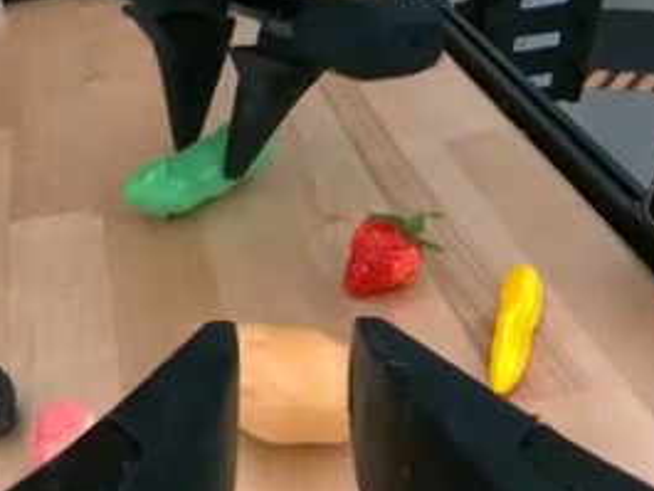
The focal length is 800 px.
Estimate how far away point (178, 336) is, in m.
0.336
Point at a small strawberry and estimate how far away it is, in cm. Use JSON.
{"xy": [386, 255], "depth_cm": 33.2}
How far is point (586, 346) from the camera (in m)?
0.316
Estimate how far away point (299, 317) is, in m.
0.340
